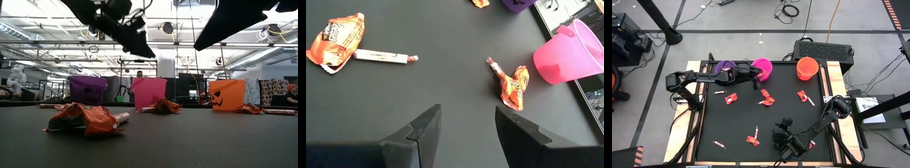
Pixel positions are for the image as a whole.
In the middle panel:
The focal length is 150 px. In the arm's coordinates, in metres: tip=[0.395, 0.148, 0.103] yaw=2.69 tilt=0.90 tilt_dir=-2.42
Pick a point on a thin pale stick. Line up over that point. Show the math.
Thin pale stick: at (494, 66)
Going straight down, the gripper lands at: (427, 131)
Offset right in the image ≈ 0.130 m
Offset up in the image ≈ 0.136 m
Image right, in the arm's axes = (cos(yaw), sin(yaw)) = (cos(2.69), sin(2.69)) = (-0.900, 0.436)
Image up, in the arm's axes = (-sin(yaw), cos(yaw)) = (-0.436, -0.900)
Move = offset right · image right + offset up · image up = 0.130 · (-0.900, 0.436) + 0.136 · (-0.436, -0.900) = (-0.176, -0.066) m
Goal = tip + move = (0.395, 0.148) + (-0.176, -0.066) = (0.219, 0.082) m
Distance to move = √((-0.176)² + (-0.066)²) = 0.188 m
Lined up before moving (within 0.02 m)? 0.188 ≥ 0.02, so no
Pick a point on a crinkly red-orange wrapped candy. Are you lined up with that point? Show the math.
Crinkly red-orange wrapped candy: at (514, 87)
Going straight down, the gripper lands at: (427, 131)
Offset right in the image ≈ 0.154 m
Offset up in the image ≈ 0.087 m
Image right, in the arm's axes = (cos(yaw), sin(yaw)) = (cos(2.69), sin(2.69)) = (-0.900, 0.436)
Image up, in the arm's axes = (-sin(yaw), cos(yaw)) = (-0.436, -0.900)
Move = offset right · image right + offset up · image up = 0.154 · (-0.900, 0.436) + 0.087 · (-0.436, -0.900) = (-0.177, -0.011) m
Goal = tip + move = (0.395, 0.148) + (-0.177, -0.011) = (0.218, 0.137) m
Distance to move = √((-0.177)² + (-0.011)²) = 0.177 m
Lined up (within 0.02 m)? 0.177 ≥ 0.02, so no
